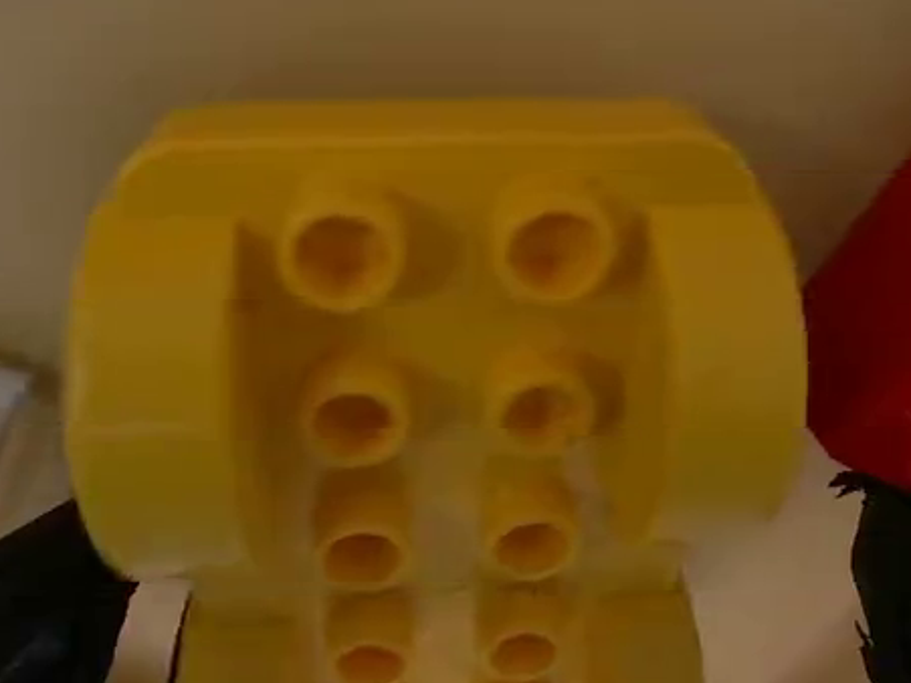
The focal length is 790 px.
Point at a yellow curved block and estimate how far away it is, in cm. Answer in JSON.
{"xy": [429, 370], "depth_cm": 6.8}
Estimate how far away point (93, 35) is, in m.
0.072
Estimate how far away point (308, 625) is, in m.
0.082
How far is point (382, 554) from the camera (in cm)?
7.5
